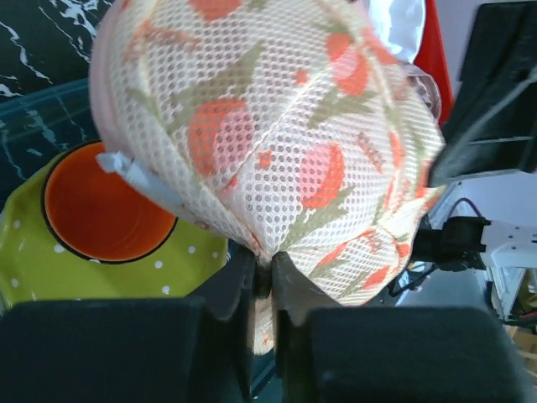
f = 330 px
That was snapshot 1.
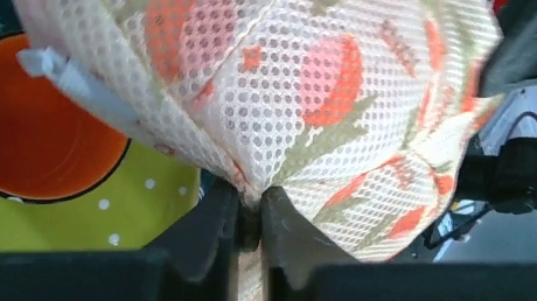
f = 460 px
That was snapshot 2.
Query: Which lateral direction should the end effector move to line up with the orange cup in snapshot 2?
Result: Left
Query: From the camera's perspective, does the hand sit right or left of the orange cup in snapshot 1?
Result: Right
